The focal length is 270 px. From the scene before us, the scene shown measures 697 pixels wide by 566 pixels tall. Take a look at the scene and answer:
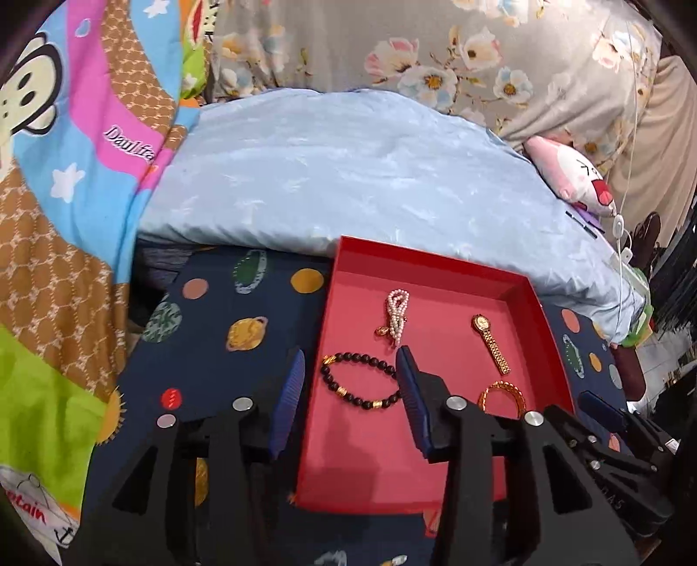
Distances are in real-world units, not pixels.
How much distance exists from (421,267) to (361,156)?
27.7 cm

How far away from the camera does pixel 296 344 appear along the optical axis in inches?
9.27

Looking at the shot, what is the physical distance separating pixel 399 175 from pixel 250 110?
489 millimetres

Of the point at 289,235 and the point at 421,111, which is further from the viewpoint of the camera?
the point at 421,111

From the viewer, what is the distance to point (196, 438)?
0.062 m

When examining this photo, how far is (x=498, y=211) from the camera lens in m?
0.428

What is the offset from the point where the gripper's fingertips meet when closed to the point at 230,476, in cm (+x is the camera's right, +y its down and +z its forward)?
(-2.8, 1.1, -8.4)

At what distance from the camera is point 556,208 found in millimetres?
581

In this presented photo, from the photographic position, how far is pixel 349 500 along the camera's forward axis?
0.488 feet

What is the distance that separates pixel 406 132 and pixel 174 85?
0.606 meters

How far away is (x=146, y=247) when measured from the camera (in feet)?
0.966

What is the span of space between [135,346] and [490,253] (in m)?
0.433

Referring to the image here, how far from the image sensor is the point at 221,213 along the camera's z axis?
0.282m

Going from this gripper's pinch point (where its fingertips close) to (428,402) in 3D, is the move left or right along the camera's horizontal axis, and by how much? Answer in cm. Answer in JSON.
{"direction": "right", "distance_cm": 2.6}

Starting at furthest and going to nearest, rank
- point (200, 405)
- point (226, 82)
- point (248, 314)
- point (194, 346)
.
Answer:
point (226, 82) → point (248, 314) → point (194, 346) → point (200, 405)

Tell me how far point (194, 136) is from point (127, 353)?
1.486ft

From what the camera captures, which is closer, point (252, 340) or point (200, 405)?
point (200, 405)

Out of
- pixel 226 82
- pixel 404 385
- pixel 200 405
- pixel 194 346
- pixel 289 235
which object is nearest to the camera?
pixel 404 385

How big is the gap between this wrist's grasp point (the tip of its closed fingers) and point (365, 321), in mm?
134

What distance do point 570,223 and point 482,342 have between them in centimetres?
59.1

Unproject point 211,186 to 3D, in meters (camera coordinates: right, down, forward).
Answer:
(-0.185, -0.130, 0.313)

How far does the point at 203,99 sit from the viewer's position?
1.942 feet

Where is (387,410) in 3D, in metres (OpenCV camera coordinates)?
(0.033, 0.106, 0.204)

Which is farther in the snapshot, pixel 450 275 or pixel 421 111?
pixel 421 111

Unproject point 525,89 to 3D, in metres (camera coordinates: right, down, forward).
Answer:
(0.677, -0.739, 0.650)

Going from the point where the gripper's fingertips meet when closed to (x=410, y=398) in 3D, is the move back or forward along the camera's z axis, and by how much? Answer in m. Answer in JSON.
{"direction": "back", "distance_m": 0.043}

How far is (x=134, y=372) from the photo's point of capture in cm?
18.0
